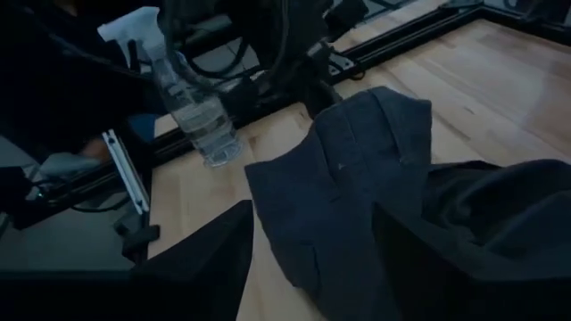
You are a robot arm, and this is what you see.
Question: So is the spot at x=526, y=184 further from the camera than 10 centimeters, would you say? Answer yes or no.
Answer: Yes

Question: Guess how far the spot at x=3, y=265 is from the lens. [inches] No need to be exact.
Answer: Approximately 71 inches

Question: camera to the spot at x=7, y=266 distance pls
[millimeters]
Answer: Approximately 1781 millimeters

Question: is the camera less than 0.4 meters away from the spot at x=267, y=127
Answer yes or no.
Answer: No

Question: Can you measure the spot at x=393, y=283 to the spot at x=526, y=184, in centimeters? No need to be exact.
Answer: Approximately 24 centimeters

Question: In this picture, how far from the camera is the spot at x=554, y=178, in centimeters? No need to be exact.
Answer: Approximately 26 centimeters

